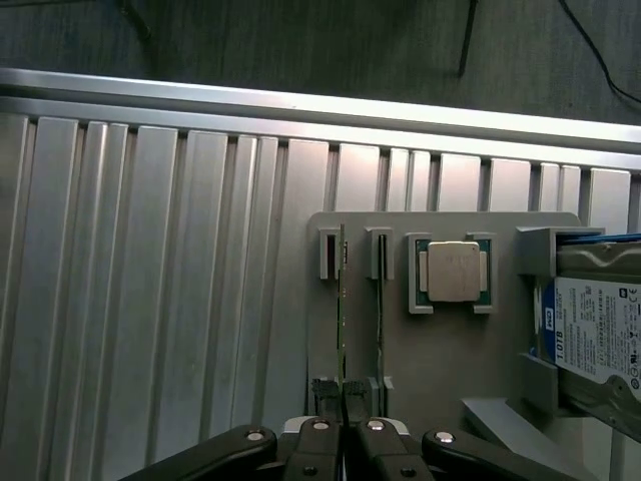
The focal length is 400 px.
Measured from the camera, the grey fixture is 29.8 centimeters away.
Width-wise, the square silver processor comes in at 3.7 centimeters.
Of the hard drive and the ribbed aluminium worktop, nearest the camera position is the hard drive.
